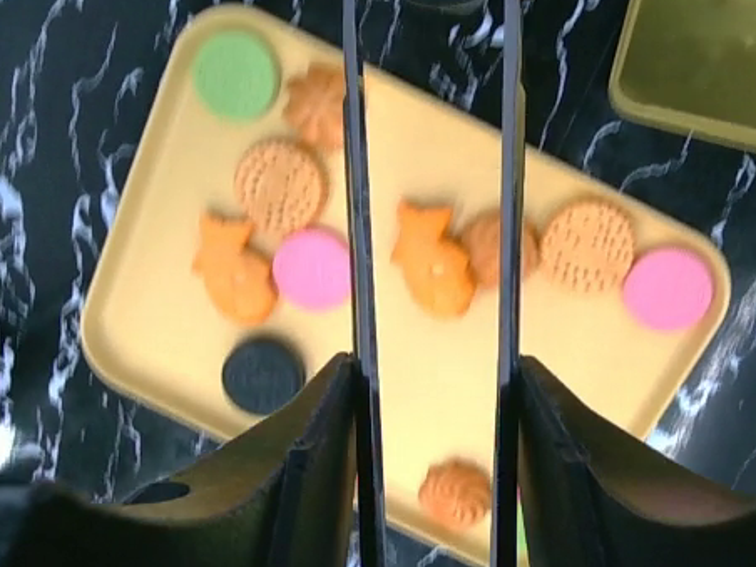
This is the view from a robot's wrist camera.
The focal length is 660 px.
gripper needs to line up with the yellow tray located at x=156, y=338. which way should it move sideways, left or right? Left
is the yellow tray located at x=156, y=338 left or right of the orange swirl cookie located at x=457, y=492 in this picture? Left
If a person nudged the green cookie located at x=238, y=76 into line with the gripper, toward which side of the image would they nudge it? Right
Is the black cookie located at x=263, y=375 positioned on the right or on the left of the orange swirl cookie located at x=457, y=492, as seen in the image? Left
With respect to the image's vertical axis, is the orange swirl cookie located at x=457, y=492 displaced down or up from the green cookie located at x=238, y=76? Down
